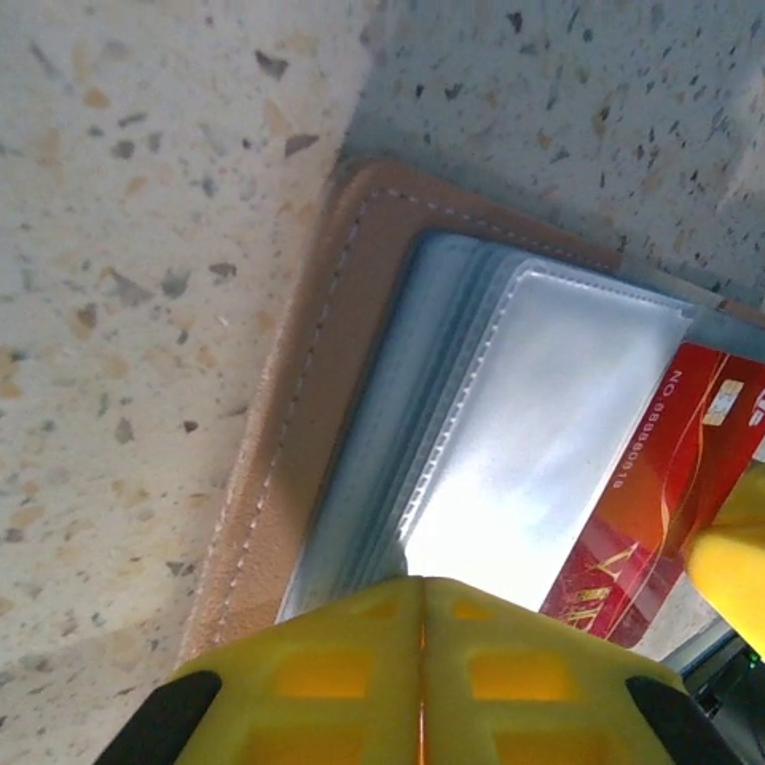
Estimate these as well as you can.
In a horizontally flipped, selfie-style version of this photo, is the red credit card at (716, 405) on the right or left? Return JSON.

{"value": "left"}

If the camera had to dodge the red credit card at (716, 405), which way should it dodge, left or right? Return JSON.

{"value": "left"}

